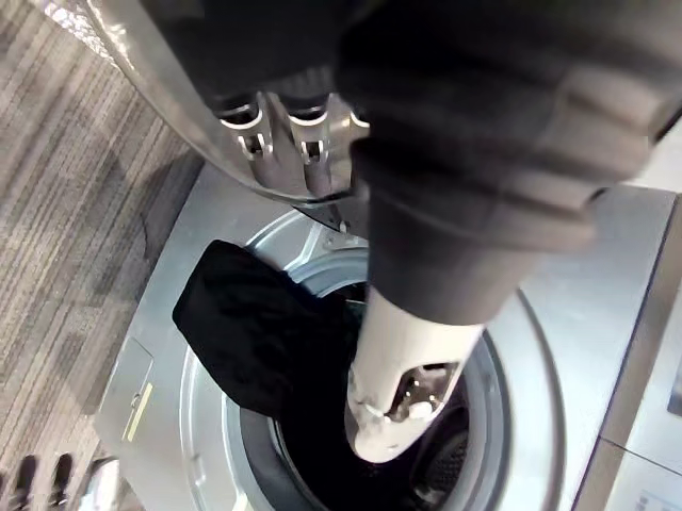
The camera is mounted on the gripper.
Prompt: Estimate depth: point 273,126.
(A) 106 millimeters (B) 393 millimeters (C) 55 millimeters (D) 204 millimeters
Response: (A) 106 millimeters

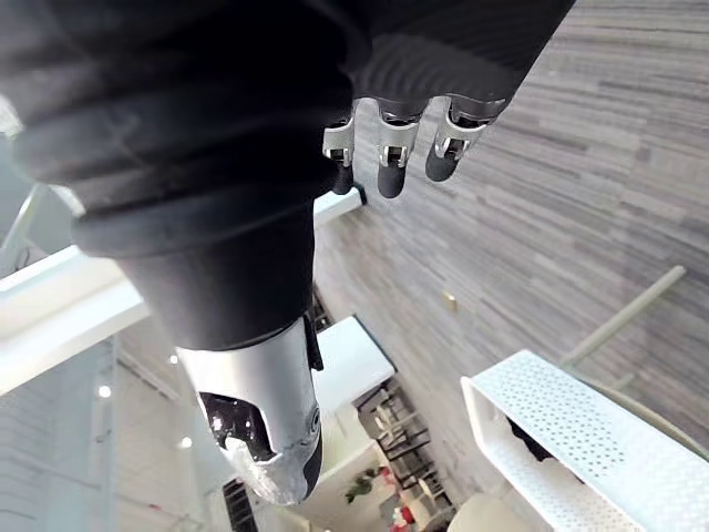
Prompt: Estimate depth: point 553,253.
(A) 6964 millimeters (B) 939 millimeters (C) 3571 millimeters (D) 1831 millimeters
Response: (B) 939 millimeters

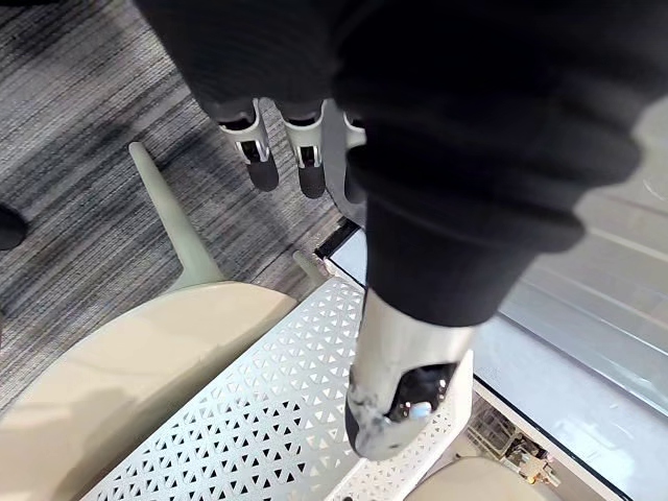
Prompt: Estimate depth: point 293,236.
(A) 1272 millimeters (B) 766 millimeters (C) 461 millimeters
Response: (B) 766 millimeters

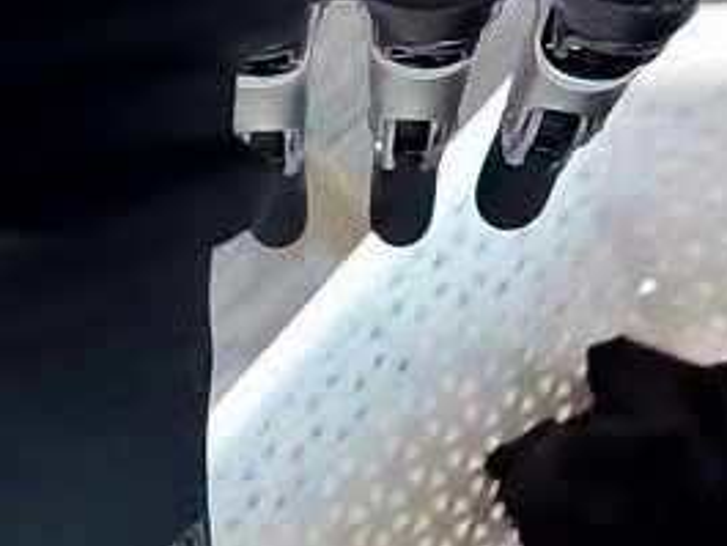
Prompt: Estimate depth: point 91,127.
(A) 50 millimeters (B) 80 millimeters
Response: (A) 50 millimeters

